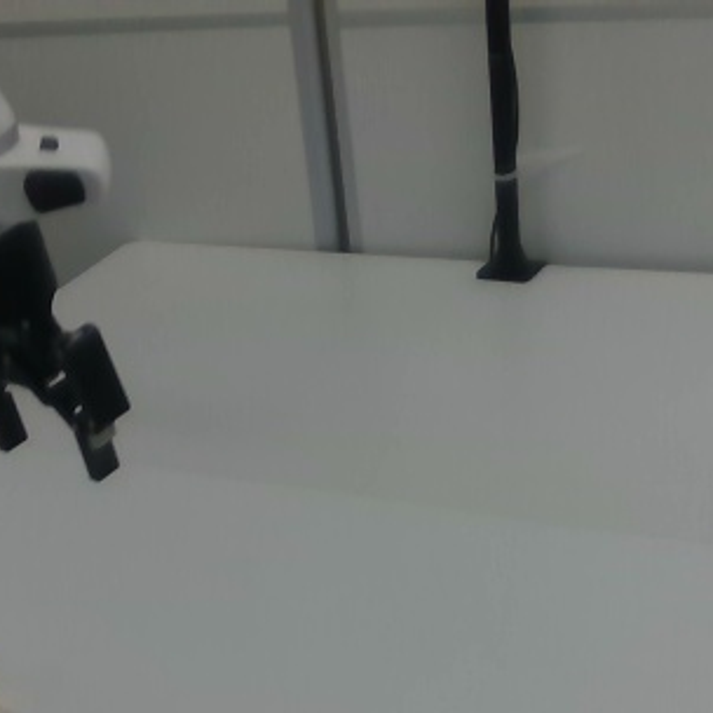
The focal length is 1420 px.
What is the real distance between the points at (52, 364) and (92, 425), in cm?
5.0
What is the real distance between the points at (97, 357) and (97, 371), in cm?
0.8
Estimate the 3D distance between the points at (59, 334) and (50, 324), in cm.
1.2
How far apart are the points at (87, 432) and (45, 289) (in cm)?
9.0
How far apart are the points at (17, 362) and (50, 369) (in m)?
0.021
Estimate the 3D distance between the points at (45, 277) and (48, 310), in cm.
1.9
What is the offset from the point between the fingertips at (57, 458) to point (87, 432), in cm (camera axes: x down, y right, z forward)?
-1.2, 2.8, -5.7
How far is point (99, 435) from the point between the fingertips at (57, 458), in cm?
6.5
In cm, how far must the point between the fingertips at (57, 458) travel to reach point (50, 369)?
7.9
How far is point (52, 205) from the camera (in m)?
0.801
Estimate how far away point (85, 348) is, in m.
0.836
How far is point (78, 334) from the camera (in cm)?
83.4
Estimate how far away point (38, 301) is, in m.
0.840
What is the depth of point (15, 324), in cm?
84.6
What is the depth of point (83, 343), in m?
0.835
